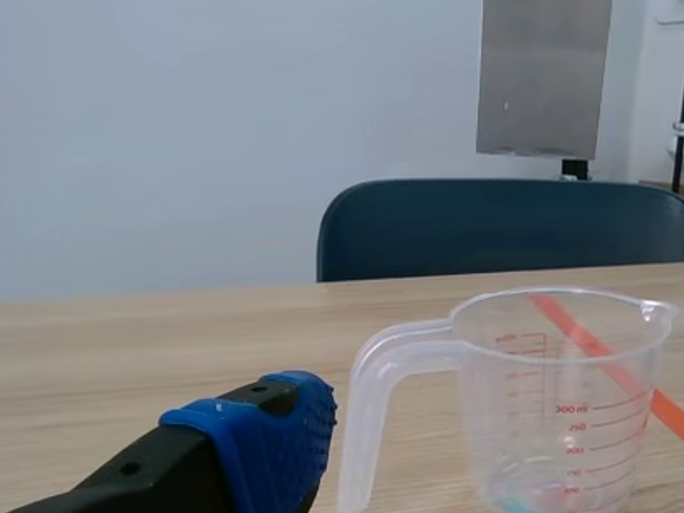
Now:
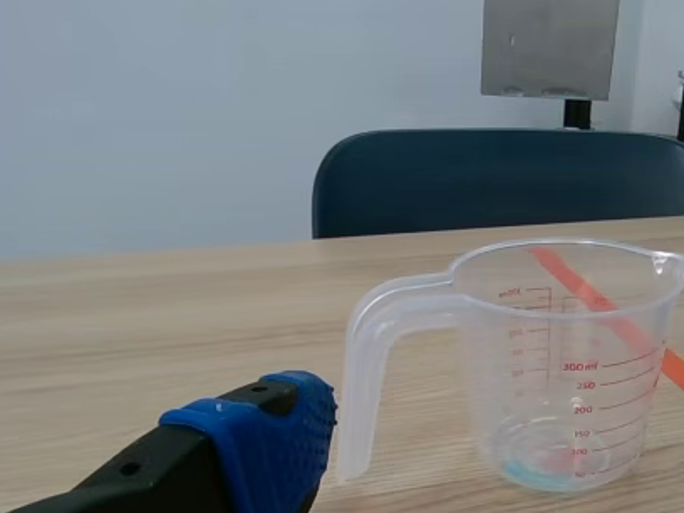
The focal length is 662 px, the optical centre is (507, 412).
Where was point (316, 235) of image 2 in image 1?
[320, 279]
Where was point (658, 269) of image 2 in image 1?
[645, 316]
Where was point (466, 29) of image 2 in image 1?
[468, 83]
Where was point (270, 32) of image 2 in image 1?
[280, 85]
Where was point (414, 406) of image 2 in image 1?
[414, 445]
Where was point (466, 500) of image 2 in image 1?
out of view
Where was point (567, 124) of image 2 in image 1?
[565, 174]
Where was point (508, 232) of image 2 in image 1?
[507, 277]
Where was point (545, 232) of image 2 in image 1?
[542, 277]
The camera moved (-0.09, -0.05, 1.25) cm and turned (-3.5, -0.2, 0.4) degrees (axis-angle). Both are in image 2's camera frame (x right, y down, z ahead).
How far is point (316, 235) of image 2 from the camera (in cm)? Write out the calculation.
In image 1: (320, 279)
Lens distortion: small
Corrected for the turn = (320, 279) rotated by (3.5, 0.2, -0.4) degrees = (319, 238)
Parallax in x = 319 - 316 = 3 px, too small to triangulate
Depth by eye ≈ 66.1 cm
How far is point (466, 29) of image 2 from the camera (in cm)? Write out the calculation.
In image 1: (468, 83)
Lens distortion: small
Corrected for the turn = (468, 83) rotated by (3.5, 0.2, -0.4) degrees = (467, 31)
Parallax in y = 31 - 29 = 2 px, too small to triangulate
Depth by eye ≈ 142.9 cm
